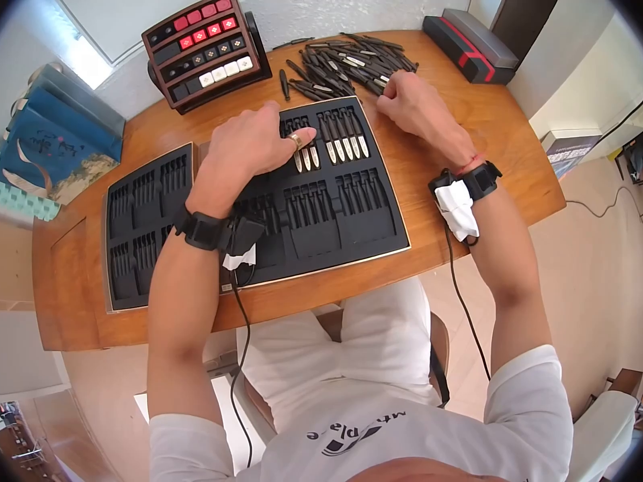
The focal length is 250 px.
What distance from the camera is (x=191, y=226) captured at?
22.2 centimetres

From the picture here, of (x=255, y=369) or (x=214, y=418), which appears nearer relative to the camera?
(x=214, y=418)

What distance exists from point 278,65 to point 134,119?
366 millimetres

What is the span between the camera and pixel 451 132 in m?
0.246

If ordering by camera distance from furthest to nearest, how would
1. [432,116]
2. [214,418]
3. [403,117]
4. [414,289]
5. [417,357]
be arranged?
[414,289]
[417,357]
[403,117]
[432,116]
[214,418]

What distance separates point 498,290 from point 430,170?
0.198 meters

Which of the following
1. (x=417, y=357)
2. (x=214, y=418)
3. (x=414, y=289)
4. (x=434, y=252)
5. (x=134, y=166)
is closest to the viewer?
(x=214, y=418)

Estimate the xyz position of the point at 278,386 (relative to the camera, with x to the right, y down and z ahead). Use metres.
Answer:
(-0.090, 0.309, 0.454)

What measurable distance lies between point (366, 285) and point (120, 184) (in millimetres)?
473

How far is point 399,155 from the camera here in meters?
0.331

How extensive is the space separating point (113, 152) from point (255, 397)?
2.213 feet

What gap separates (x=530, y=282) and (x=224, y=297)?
16.10 inches

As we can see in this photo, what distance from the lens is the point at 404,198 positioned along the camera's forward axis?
31.9cm

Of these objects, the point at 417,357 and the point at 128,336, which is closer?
the point at 128,336

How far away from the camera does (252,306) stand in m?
0.313

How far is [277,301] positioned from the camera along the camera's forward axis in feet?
1.017

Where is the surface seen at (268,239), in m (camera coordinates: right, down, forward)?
(-0.067, -0.002, 0.310)

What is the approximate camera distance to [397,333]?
45.7 cm

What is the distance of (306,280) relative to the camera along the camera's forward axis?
310 millimetres

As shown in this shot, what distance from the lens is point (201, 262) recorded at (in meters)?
0.232

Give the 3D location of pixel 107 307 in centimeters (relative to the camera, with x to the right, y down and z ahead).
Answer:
(-41.1, 13.0, 32.7)

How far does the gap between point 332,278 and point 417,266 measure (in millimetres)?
113

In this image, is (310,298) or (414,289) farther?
(414,289)
